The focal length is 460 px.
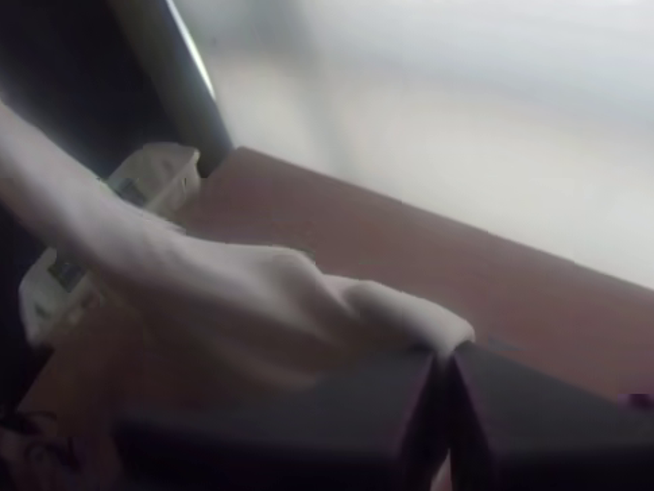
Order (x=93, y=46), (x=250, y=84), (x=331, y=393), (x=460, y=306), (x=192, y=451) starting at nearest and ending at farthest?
(x=192, y=451) < (x=331, y=393) < (x=460, y=306) < (x=250, y=84) < (x=93, y=46)

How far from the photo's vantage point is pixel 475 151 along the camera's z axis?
739 mm

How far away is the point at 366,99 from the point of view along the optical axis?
2.764 ft

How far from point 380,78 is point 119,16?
113.1 cm

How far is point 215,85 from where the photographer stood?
1.223 metres

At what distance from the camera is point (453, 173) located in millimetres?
816

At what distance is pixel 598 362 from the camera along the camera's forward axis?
1.415 ft

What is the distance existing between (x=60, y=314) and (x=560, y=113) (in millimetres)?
998

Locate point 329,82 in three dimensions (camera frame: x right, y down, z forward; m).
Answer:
(-0.004, -0.317, 0.877)

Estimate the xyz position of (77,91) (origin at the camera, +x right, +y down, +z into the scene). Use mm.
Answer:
(-920, -513, 1412)

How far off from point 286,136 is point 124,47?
84.3 cm

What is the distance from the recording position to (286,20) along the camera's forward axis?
2.730 ft

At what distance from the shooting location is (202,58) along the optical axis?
3.819 ft

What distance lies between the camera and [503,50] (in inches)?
22.33

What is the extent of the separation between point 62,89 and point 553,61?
60.33 inches

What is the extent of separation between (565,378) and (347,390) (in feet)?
1.523

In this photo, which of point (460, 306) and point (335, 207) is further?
point (335, 207)

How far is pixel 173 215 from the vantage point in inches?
36.02

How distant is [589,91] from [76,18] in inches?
61.23

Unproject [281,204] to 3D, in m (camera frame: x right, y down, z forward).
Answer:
(-0.081, -0.070, 0.802)

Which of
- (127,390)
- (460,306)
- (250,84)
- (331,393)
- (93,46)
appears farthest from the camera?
(93,46)

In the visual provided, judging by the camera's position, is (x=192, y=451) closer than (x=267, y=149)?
Yes

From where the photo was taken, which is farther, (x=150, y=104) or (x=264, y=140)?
(x=150, y=104)
